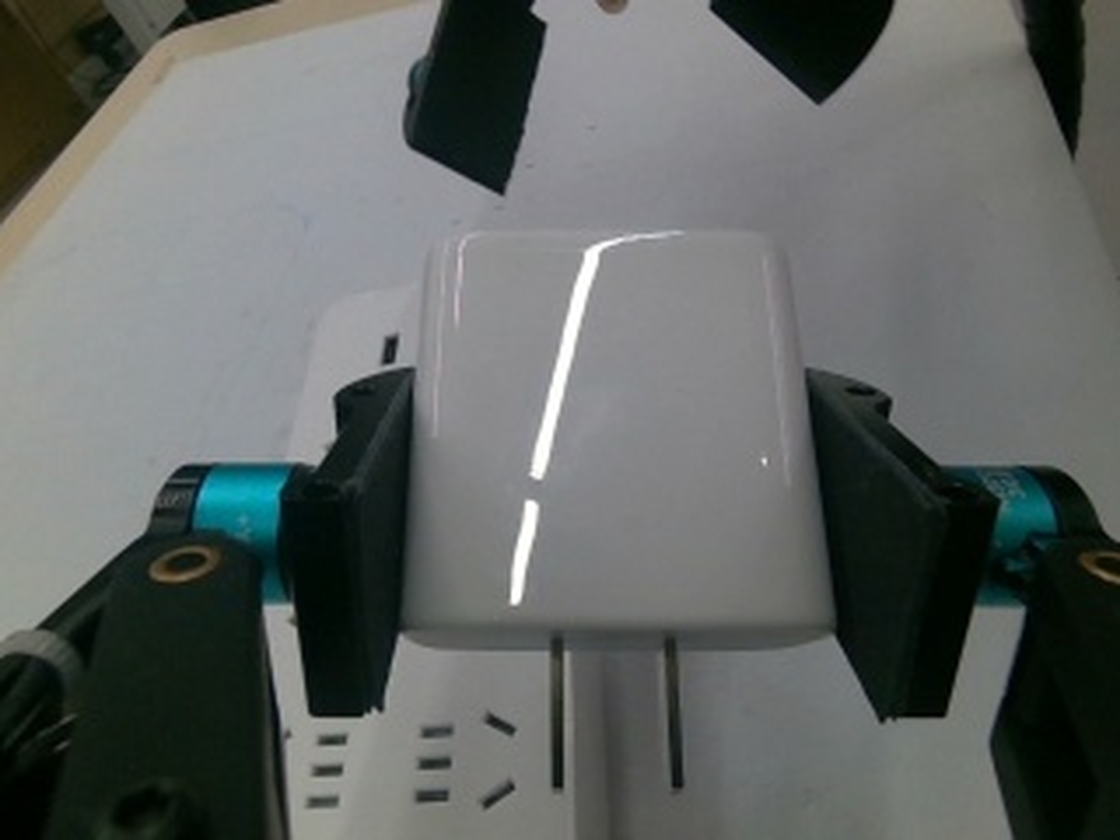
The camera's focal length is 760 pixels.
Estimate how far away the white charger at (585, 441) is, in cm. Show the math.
Real size ≈ 4.3 cm
Endpoints: (414, 441), (810, 441)
Size in pixels = 810 - 414 = 396 px
Distance from the camera = focal length · real size / size in pixels = 760 · 4.3 / 396 = 8.3 cm
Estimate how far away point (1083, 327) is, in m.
0.210
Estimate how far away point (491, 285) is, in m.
0.090
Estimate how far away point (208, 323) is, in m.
0.333
